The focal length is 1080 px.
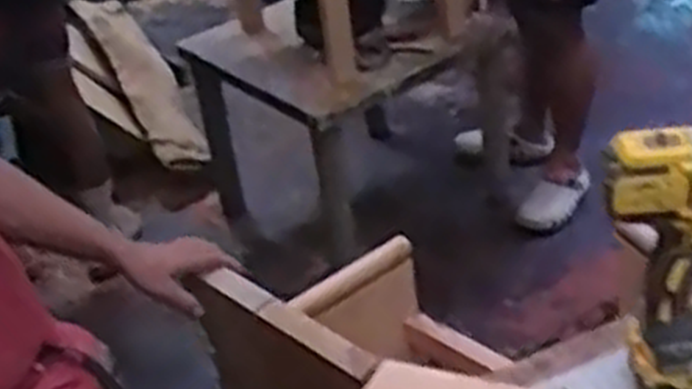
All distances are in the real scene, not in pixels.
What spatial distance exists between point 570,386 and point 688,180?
25.9cm

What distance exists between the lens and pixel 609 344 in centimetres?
105.7

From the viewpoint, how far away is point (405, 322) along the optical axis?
1.95 metres

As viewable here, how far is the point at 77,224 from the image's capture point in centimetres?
148.5

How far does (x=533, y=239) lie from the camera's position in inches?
111.35

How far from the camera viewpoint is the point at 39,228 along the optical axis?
1.49m

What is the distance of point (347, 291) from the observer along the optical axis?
1861mm

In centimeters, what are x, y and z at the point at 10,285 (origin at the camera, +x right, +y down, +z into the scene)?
(-35.8, 9.6, 118.2)

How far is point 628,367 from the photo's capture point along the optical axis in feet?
3.31

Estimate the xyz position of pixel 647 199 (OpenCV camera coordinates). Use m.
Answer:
(0.244, 0.004, 0.865)

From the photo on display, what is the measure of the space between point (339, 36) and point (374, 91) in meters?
0.17

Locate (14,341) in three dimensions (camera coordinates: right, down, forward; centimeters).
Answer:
(-35.2, 15.6, 118.2)

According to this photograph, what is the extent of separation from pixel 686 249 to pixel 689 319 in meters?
0.08

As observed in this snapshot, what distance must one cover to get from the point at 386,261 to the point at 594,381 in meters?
0.88

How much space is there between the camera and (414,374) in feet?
3.32

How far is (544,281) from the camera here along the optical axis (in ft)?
9.16

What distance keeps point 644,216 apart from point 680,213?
0.099ft
